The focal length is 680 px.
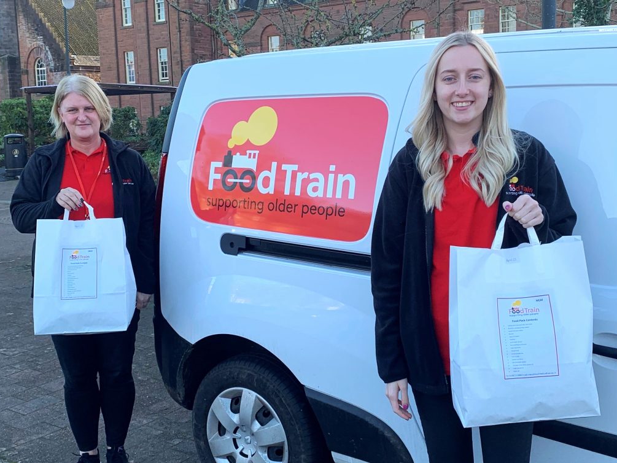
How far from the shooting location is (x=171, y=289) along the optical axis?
330 centimetres

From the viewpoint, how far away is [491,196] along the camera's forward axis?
6.40ft

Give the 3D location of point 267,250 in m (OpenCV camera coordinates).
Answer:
(-0.17, 0.08, 2.89)

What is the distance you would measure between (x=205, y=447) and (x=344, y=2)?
7.81 meters

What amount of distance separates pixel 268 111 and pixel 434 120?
3.38ft

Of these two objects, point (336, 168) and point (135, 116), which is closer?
point (336, 168)

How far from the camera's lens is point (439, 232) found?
2.03 metres

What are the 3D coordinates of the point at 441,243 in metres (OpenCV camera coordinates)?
(0.40, 0.04, 2.03)

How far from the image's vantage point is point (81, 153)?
10.7ft

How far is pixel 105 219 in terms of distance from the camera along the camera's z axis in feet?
9.92

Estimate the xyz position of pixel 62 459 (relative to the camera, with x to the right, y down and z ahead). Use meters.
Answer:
(-1.38, 1.28, 3.80)

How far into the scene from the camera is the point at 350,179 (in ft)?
8.47

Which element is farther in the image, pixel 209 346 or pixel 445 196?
pixel 209 346

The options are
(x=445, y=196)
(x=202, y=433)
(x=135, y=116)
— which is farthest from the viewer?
(x=135, y=116)

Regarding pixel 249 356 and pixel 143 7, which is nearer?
pixel 249 356

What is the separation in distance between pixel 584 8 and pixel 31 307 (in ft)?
24.0

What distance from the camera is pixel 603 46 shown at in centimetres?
212

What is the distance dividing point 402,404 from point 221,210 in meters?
1.32

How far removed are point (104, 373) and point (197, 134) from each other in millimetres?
1281

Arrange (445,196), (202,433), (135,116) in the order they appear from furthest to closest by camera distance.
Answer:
(135,116)
(202,433)
(445,196)

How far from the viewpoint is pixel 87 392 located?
338 cm

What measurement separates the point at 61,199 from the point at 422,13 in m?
31.5

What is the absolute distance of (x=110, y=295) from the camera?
10.1 ft
